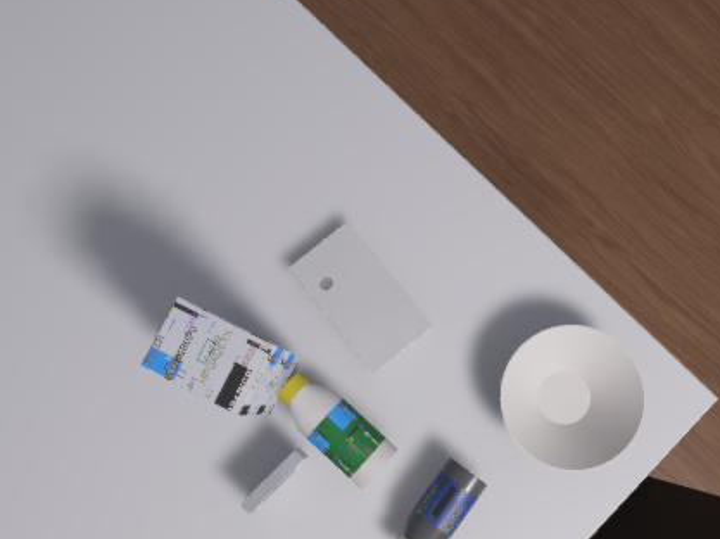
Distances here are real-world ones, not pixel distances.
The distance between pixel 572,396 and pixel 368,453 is 20.2 centimetres.
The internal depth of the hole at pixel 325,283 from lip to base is 0.7 centimetres.
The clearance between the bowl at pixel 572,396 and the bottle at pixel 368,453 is 9.9 centimetres.
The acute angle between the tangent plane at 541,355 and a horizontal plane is 45 degrees.
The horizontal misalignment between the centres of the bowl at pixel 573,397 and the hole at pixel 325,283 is 24.8 centimetres.
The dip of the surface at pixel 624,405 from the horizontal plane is 45 degrees.
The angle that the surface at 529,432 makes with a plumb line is 45 degrees.
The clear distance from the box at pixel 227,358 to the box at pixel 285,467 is 4.1 centimetres.
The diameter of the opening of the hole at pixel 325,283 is 1.3 centimetres.
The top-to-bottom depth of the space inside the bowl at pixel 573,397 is 3.9 centimetres.
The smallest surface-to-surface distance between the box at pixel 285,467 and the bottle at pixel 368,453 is 1.3 centimetres.
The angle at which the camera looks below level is 80 degrees.
